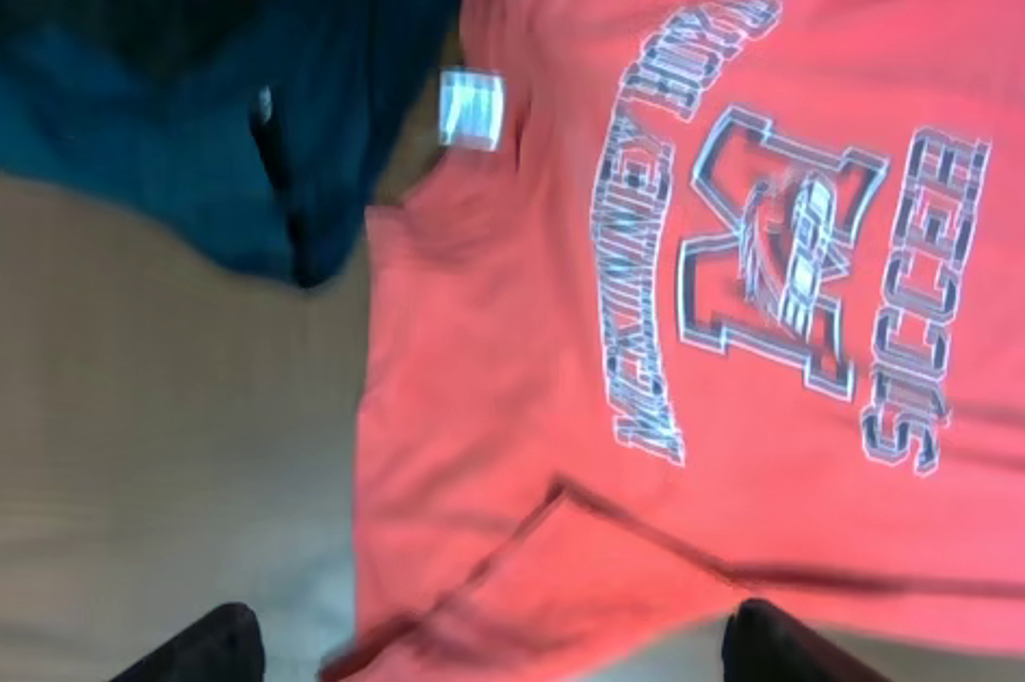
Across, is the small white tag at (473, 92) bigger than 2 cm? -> yes
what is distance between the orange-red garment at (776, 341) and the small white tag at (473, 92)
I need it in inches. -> about 8.9 in
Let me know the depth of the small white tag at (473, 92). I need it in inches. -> about 15.8 in
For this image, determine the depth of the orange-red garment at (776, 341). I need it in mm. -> about 409 mm
